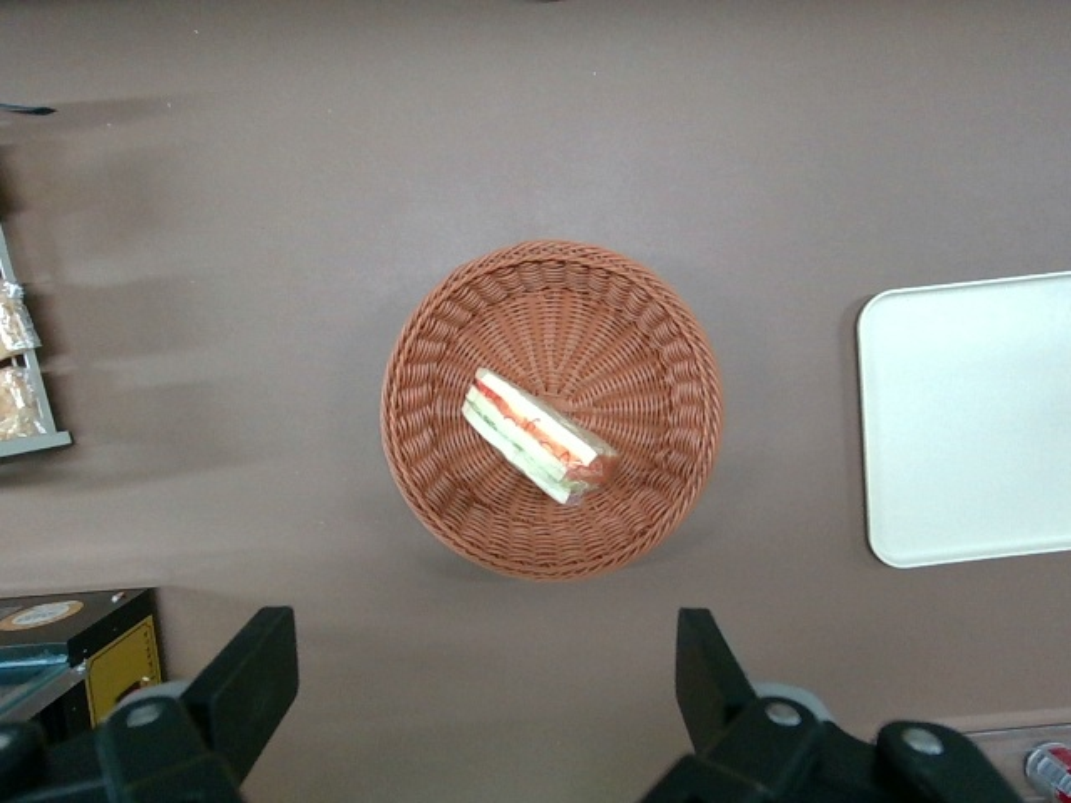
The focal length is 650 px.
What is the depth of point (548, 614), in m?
0.632
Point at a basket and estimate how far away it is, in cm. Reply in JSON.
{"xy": [636, 335], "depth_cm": 59.1}
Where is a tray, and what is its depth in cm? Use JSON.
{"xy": [971, 420], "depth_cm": 61.4}
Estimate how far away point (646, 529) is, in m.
0.575
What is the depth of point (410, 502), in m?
0.567
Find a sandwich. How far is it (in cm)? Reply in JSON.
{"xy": [536, 439], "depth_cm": 51.2}
